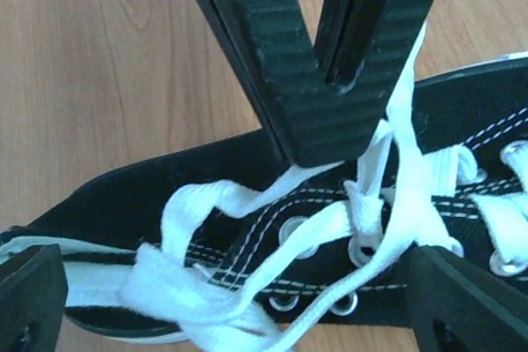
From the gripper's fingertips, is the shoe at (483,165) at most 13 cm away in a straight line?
Yes.
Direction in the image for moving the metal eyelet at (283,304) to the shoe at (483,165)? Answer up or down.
Up.
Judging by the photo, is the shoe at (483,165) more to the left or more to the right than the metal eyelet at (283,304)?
Right.
